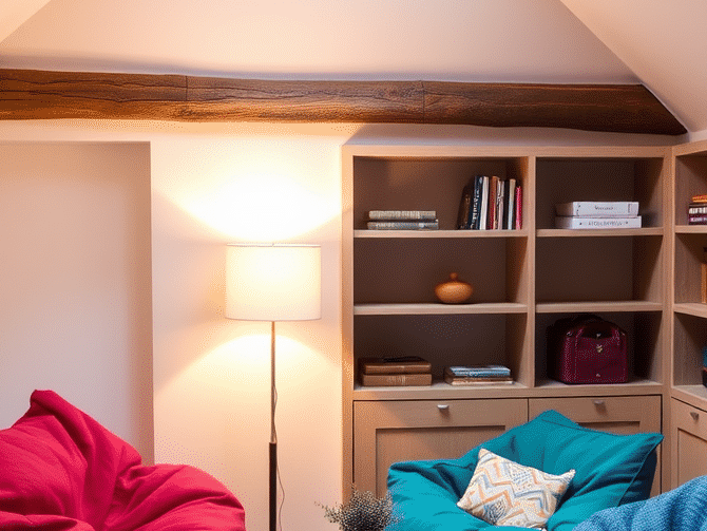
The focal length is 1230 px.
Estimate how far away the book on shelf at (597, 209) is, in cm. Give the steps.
Edge pixels: (555, 209), (639, 209)
True size ≈ 36.8 cm
Apparent size = 639 - 555 = 84 px
Depth = focal length · true size / apparent size = 1230 · 36.8 / 84 = 538.9 cm
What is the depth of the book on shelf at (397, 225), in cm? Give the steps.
Edge pixels: (365, 226), (438, 225)
True size ≈ 31.4 cm
Apparent size = √((438 - 365)² + (226 - 225)²) = 73 px
Depth = focal length · true size / apparent size = 1230 · 31.4 / 73 = 529.1 cm
